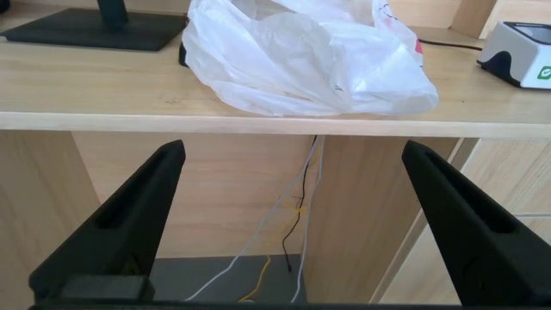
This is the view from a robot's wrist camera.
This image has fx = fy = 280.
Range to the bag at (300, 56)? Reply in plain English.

It's about 0.232m away.

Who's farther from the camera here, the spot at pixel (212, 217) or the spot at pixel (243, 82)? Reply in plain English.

The spot at pixel (212, 217) is the farther one.

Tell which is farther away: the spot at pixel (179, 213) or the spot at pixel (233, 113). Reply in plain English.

The spot at pixel (179, 213), it's more distant.

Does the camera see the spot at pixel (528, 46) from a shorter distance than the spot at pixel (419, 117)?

no

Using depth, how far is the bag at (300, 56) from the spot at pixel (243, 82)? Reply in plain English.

Roughly 0.070m in a straight line.

